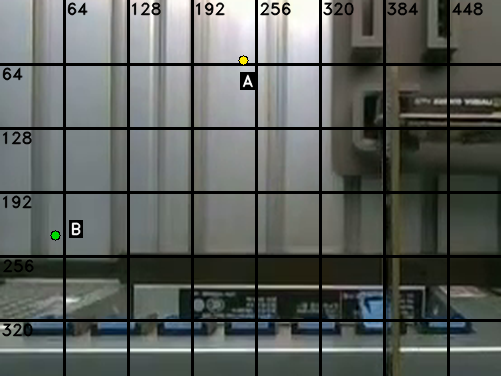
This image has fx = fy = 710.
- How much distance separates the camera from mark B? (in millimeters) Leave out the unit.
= 377
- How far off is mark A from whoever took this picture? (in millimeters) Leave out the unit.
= 369
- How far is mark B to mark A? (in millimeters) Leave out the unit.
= 130
